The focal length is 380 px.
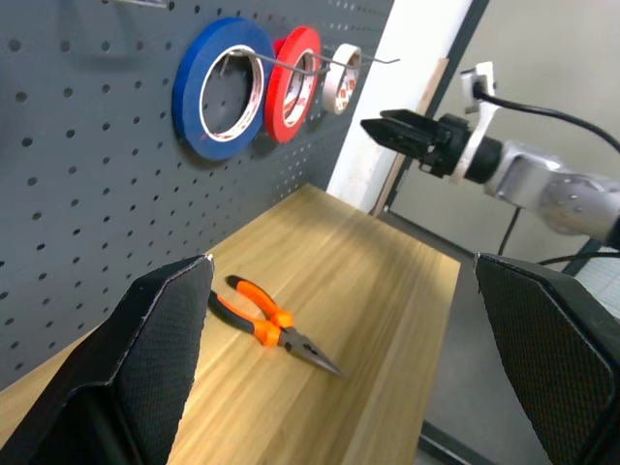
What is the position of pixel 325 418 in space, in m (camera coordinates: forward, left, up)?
(0.327, -0.014, -0.159)

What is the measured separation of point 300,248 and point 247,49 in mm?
271

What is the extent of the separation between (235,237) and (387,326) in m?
0.214

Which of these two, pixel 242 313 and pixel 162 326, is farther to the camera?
pixel 242 313

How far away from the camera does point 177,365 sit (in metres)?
0.079

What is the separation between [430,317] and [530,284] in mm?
430

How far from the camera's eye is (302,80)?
0.413 metres

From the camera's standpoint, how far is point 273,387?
0.336 meters

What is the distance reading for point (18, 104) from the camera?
18.7 cm

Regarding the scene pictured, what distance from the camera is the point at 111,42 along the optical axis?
213 millimetres

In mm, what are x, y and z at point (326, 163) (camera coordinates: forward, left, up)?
(687, -33, 127)

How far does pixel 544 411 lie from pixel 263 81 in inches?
13.04

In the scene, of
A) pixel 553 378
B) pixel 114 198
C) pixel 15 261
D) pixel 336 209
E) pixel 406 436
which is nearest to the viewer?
pixel 553 378

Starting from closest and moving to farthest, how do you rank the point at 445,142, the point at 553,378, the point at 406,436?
the point at 553,378
the point at 406,436
the point at 445,142

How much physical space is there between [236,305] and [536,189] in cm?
33.8

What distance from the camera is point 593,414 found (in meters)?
0.061

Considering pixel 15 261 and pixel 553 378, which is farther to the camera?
pixel 15 261

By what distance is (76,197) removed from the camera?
244mm

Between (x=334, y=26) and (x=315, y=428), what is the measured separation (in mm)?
427

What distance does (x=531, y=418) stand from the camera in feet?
0.252

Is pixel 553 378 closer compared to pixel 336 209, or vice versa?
pixel 553 378

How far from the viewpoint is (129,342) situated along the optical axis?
0.062 m

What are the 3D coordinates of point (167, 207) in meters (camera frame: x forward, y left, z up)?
(0.335, 0.124, 0.023)
